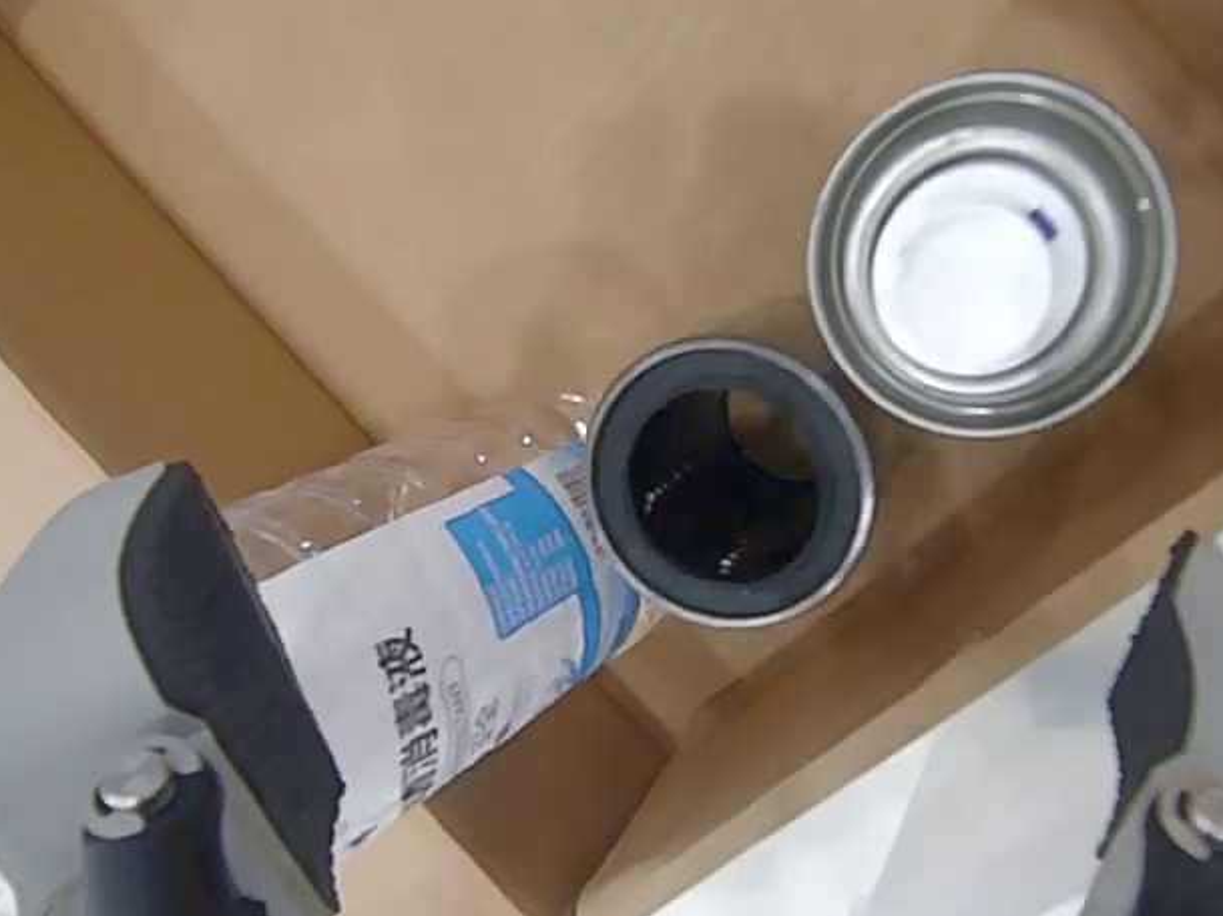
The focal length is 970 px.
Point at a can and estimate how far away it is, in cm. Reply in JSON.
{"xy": [997, 230], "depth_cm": 10.2}
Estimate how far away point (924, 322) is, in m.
0.107
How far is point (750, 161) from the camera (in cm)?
21.0
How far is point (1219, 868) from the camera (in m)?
0.083
